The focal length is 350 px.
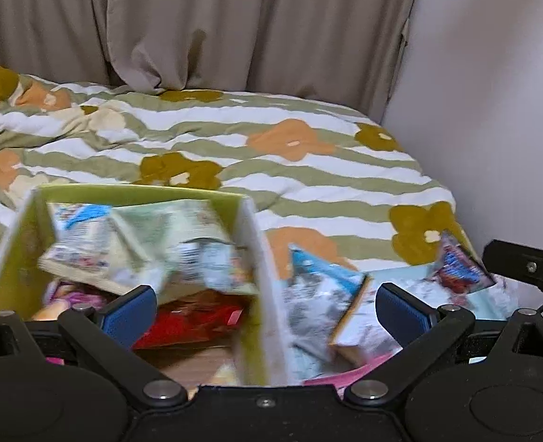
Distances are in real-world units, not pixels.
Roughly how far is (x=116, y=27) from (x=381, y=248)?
1091 millimetres

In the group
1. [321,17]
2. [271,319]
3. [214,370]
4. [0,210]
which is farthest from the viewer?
[321,17]

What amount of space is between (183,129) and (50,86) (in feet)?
2.000

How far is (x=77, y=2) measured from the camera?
950 millimetres

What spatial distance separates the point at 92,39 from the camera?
1.075m

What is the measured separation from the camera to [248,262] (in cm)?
36.1

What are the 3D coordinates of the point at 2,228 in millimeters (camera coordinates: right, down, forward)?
(-539, 19, 554)

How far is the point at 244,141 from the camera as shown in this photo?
1044mm

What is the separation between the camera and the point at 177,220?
28.2 centimetres

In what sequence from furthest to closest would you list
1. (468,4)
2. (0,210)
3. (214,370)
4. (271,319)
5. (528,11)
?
1. (468,4)
2. (528,11)
3. (0,210)
4. (214,370)
5. (271,319)

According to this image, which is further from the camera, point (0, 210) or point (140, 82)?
point (140, 82)

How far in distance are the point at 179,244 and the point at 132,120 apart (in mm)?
859

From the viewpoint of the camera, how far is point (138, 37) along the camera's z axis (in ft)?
3.464

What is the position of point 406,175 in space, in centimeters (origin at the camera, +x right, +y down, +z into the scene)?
(43.9, -14.6, 107.6)

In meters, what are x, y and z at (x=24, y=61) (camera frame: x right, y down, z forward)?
(-0.994, -0.632, 1.046)

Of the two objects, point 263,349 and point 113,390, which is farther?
point 263,349

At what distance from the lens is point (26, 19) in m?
0.932

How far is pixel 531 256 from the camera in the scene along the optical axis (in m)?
0.111

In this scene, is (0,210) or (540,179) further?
(540,179)

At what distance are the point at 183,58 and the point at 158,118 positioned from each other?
317 mm

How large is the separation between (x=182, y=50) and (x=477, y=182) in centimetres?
116.3

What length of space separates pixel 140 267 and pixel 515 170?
1088mm

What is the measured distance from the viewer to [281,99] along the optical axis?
1.329 metres
